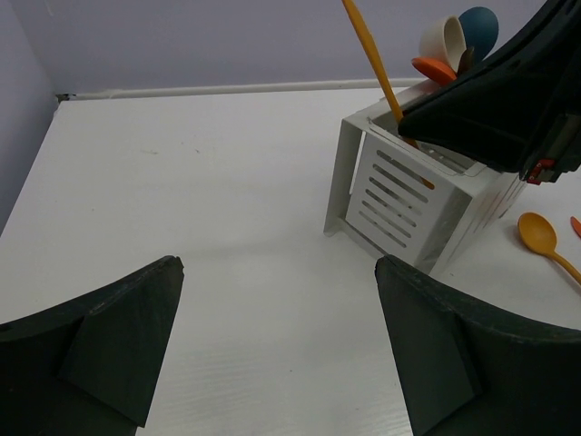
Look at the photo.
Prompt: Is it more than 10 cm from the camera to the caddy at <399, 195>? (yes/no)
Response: yes

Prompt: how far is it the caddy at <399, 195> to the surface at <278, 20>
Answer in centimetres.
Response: Just about 38.7 cm.

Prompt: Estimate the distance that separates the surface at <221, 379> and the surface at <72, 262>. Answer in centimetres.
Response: 17.6 cm

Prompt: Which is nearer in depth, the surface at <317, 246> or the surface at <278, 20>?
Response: The surface at <317, 246> sits closer.

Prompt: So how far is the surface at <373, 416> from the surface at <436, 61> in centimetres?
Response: Estimated: 26.8 cm.

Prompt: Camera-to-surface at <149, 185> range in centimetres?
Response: Around 38.6 cm.

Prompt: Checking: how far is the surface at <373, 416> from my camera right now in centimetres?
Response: The depth is 24.4 cm.

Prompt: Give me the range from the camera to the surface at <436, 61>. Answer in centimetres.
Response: Roughly 27.5 cm.

